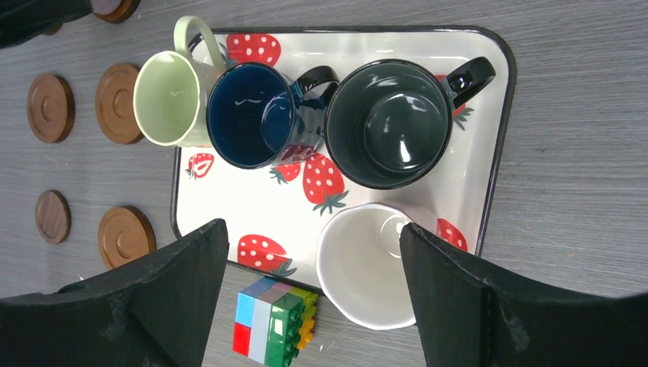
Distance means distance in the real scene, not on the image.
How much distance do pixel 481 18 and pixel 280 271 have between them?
312 mm

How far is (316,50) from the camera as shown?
33.8 centimetres

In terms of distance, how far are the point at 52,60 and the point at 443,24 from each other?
23.21 inches

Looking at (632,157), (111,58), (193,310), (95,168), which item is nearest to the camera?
(193,310)

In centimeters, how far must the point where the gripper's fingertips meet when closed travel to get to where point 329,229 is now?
7.8

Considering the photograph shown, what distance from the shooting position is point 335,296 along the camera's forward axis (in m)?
0.23

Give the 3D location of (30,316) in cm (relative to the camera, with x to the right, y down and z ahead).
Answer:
(-4.2, 1.9, 4.7)

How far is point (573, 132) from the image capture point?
0.26 m

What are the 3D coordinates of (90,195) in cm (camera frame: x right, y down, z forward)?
(-35.7, 1.2, 51.0)

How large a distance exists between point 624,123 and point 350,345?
312 mm

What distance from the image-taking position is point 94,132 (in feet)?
1.62

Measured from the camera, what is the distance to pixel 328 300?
0.36 metres

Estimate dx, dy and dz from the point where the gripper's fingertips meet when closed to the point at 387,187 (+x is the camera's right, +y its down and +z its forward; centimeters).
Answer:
(5.0, -1.8, 8.1)

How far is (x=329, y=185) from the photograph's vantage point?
0.35 metres

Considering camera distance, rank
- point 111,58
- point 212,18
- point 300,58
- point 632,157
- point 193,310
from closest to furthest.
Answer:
1. point 193,310
2. point 632,157
3. point 300,58
4. point 212,18
5. point 111,58

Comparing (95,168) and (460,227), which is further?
(95,168)

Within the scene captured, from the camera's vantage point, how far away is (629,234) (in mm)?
252

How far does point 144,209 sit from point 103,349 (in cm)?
44.9

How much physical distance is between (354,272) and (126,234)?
377 mm

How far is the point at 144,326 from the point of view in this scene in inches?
3.06

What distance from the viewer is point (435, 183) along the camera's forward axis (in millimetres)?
304

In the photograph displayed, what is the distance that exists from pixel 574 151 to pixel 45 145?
0.72 meters

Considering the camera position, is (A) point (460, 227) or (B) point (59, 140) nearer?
(A) point (460, 227)

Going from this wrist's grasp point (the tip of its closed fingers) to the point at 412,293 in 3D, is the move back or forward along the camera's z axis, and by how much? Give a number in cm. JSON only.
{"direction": "back", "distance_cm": 1.9}

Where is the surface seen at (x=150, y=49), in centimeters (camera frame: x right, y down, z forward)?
(-22.5, -18.4, 43.7)

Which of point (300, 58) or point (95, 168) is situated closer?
point (300, 58)

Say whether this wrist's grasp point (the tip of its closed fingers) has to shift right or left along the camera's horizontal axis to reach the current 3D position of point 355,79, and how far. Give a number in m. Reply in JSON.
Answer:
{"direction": "right", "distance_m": 0.029}
